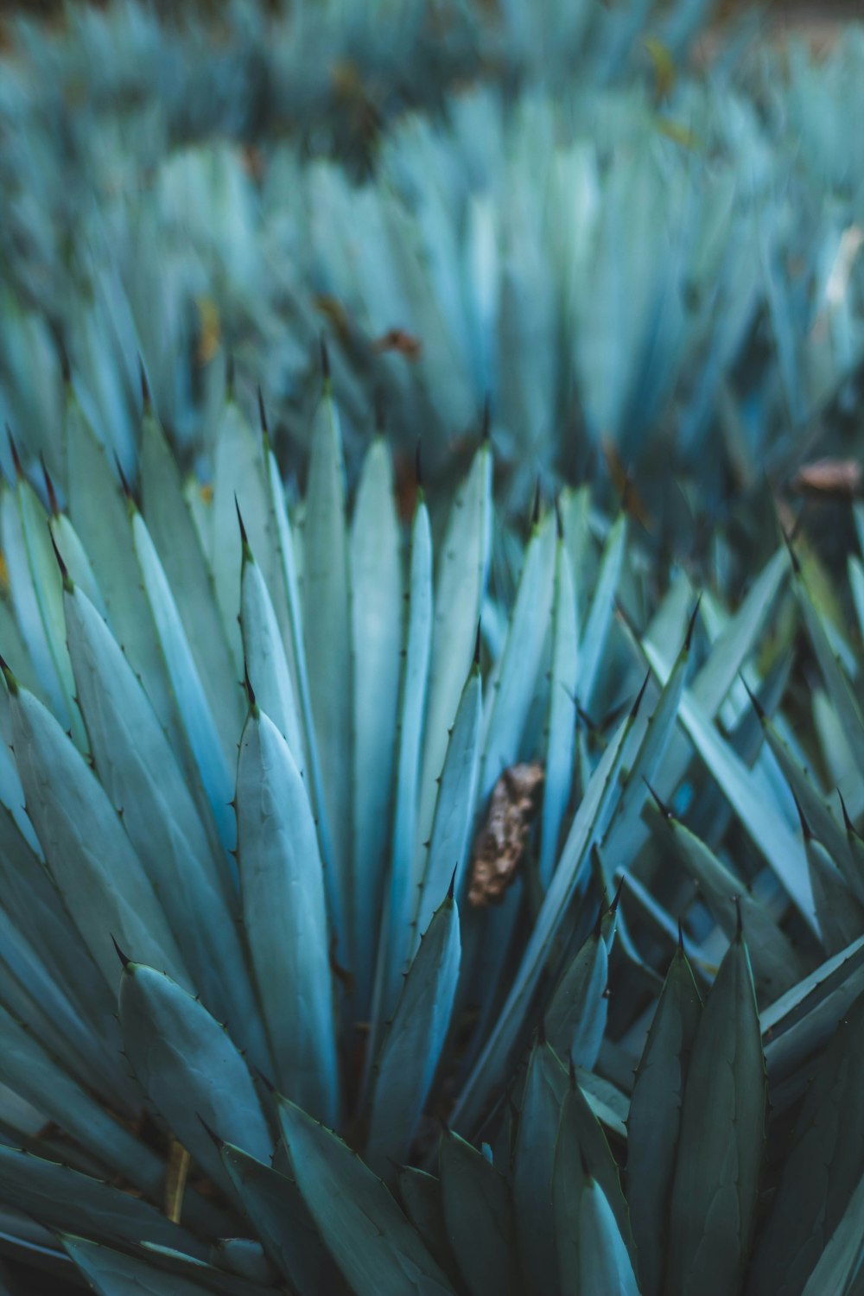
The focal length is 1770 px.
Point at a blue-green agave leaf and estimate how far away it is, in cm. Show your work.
Position in the image: (373, 696)
Edges: (363, 1013), (378, 437)
Apparent span = √((378 − 363)² + (1013 − 437)²) = 576 px
True span ≈ 29.6 cm
Distance from the camera = focal length × true span ÷ apparent span = 1770 × 29.6 ÷ 576 = 91.0 cm
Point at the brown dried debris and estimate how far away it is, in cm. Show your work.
Position in the image: (504, 834)
Edges: (479, 907), (526, 765)
Apparent span = √((526 − 479)² + (907 − 765)²) = 150 px
True span ≈ 7.6 cm
Distance from the camera = focal length × true span ÷ apparent span = 1770 × 7.6 ÷ 150 = 89.7 cm
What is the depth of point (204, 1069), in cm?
78.9
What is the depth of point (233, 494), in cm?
92.7
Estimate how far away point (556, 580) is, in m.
0.91
